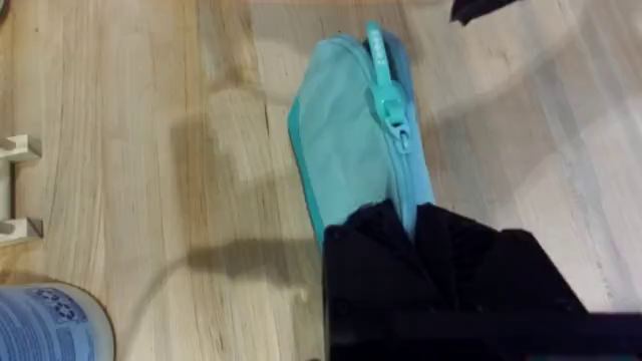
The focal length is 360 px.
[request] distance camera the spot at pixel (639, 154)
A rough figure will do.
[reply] 29 cm
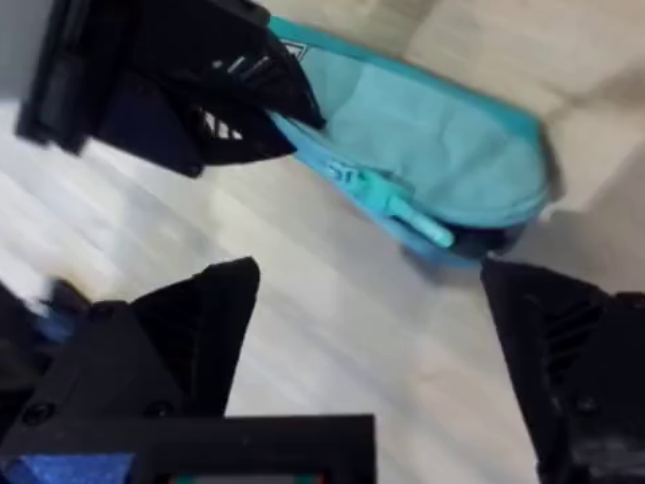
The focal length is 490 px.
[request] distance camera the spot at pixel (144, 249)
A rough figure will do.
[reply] 48 cm
